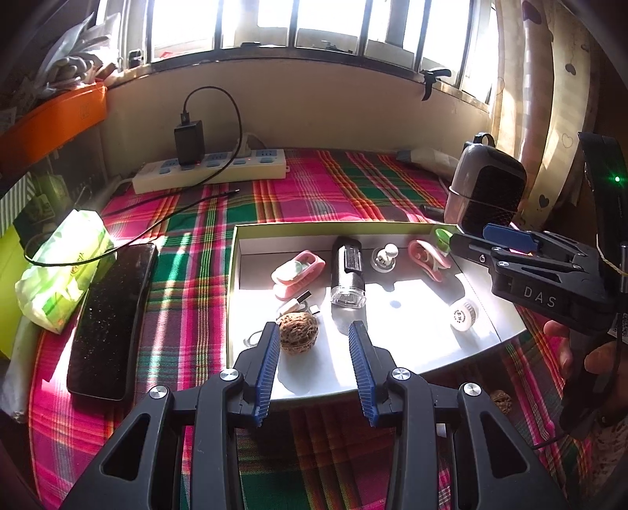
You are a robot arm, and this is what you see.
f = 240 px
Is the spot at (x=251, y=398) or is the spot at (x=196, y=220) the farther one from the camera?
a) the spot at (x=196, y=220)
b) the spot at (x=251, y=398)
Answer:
a)
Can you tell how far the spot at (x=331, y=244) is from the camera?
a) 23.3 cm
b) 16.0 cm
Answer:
a)
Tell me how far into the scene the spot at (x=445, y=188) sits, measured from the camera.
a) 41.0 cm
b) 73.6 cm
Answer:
a)
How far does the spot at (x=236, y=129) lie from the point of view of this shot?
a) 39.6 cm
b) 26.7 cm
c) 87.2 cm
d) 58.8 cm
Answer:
a)
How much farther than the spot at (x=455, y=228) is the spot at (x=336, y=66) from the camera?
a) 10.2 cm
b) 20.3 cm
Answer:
a)
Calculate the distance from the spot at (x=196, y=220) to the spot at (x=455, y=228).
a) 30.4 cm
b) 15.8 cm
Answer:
a)
